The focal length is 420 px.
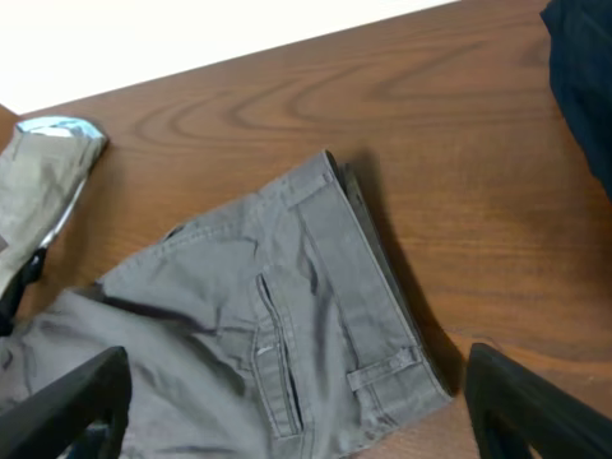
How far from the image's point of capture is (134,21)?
0.56m

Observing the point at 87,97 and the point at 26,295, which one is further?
the point at 87,97

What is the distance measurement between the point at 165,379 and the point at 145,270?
121mm

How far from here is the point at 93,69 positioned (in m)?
0.69

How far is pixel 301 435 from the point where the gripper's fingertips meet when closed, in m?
0.22

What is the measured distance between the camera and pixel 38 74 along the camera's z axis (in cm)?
75.2

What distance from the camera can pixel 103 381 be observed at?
0.262ft

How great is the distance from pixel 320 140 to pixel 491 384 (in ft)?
1.21

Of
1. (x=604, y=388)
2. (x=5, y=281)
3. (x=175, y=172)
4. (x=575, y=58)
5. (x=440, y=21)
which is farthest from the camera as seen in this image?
(x=5, y=281)

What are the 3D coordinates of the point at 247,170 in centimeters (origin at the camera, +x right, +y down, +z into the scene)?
(-6.5, -6.6, 46.2)

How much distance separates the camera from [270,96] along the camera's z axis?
49.9 centimetres

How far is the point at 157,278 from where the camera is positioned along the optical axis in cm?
42.6

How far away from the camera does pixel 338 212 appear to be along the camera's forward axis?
32.7cm

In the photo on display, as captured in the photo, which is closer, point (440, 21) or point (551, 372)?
point (551, 372)

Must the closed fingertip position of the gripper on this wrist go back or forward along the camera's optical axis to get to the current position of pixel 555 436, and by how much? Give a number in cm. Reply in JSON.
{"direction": "back", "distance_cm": 3.2}

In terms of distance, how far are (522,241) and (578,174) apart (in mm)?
62

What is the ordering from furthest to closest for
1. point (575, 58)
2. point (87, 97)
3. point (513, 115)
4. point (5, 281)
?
1. point (87, 97)
2. point (5, 281)
3. point (513, 115)
4. point (575, 58)

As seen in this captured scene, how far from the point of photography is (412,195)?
0.35m

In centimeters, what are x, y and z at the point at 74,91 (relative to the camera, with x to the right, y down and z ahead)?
(-44.5, -26.7, 77.8)

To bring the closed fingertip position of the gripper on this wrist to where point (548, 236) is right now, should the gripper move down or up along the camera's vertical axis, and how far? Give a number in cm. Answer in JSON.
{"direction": "up", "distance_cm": 3.0}

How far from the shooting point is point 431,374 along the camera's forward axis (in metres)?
0.26

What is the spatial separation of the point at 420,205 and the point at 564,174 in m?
0.10

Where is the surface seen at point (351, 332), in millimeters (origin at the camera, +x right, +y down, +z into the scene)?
(32, 72, 292)

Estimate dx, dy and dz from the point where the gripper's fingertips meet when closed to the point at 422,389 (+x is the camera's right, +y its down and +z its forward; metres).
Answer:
(0.074, 0.064, 0.161)

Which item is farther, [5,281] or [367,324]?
[5,281]

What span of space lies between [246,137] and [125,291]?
0.22 meters
